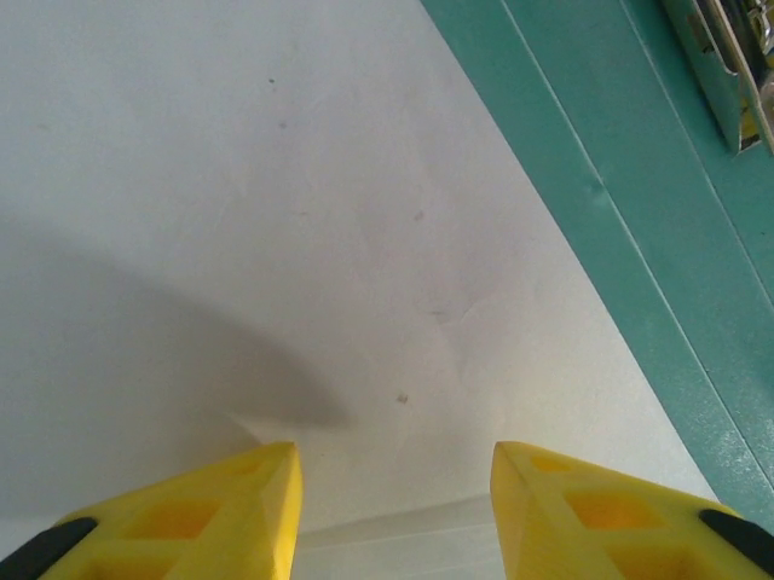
Lining up the fingers on the clip seen at (732,61) means moving them 6.9 centimetres right and 7.2 centimetres up.
Lining up the fingers on the folder seen at (629,218) means moving them 5.0 centimetres right and 4.2 centimetres up.
In the gripper's forward direction, the gap from the tips to the folder seen at (629,218) measures 3.0 centimetres.
The approach depth from the fingertips to the clip seen at (732,61) is about 3.8 centimetres.
